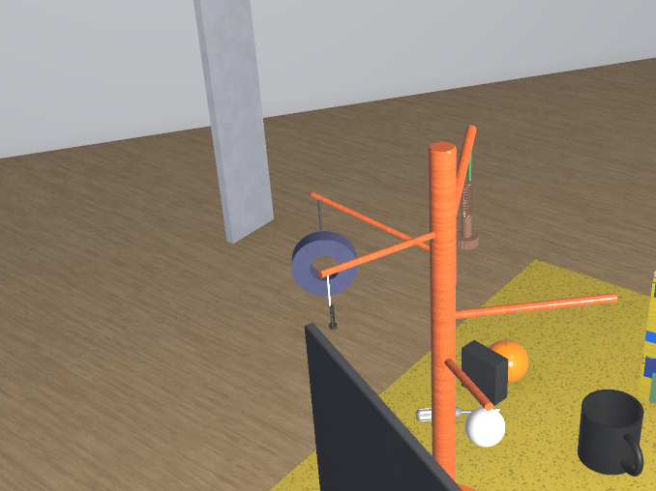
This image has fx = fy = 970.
distance from camera to the box at (486,370)? No need to be exact.
~132 centimetres
depth check: the spot at (605,383) vs the ball at (485,427), which is farther
the spot at (605,383)
Of the spot at (405,237) and the spot at (647,394), which is a longer way from the camera?
the spot at (647,394)
Distance between the box at (486,370) and the ball at (485,427) please
No need to be exact.
~38 centimetres
quick q: the spot at (447,443) under 300 centimetres from the cam?
yes
